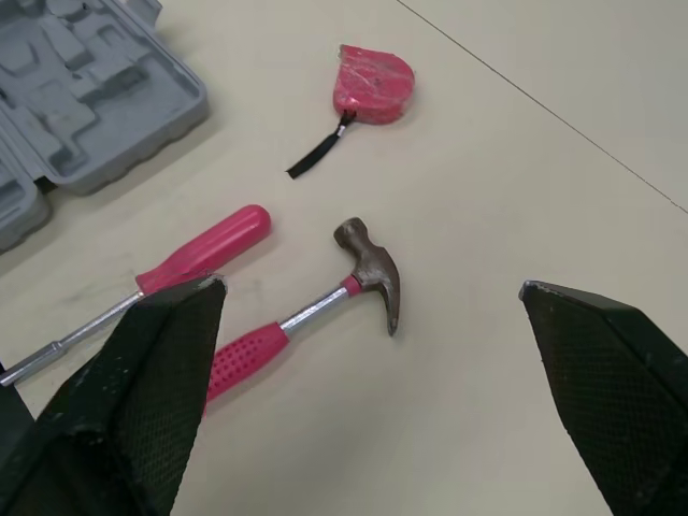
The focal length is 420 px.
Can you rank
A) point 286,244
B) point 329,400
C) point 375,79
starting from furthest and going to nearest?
point 375,79
point 286,244
point 329,400

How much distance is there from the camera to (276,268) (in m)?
0.264

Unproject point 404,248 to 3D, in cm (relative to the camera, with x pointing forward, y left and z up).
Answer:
(27.1, -3.7, 0.6)

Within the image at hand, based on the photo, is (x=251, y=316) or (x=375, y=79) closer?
(x=251, y=316)

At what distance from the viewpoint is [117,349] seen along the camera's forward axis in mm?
64

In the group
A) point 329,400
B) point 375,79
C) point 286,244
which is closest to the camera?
point 329,400

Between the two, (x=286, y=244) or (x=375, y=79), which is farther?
(x=375, y=79)

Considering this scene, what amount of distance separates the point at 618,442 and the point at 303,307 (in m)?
0.195

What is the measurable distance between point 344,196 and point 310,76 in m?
0.111

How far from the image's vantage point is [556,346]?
8.8 cm

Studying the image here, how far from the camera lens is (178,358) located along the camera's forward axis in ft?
0.237

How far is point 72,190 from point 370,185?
7.75 inches

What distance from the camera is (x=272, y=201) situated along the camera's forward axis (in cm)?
28.2

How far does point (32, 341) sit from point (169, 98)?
0.184 metres

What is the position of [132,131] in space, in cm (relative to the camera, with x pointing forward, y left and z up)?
(29.3, 15.1, 8.9)

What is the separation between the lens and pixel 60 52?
12.17 inches

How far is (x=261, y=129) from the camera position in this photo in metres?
0.304

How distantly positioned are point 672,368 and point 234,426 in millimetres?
213

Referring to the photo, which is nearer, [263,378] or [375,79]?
[263,378]

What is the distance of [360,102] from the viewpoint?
30.4 centimetres

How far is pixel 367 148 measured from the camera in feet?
0.990

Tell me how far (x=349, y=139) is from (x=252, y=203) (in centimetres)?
8.6

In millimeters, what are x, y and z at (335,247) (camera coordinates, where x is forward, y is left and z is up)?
(271, 7, 7)
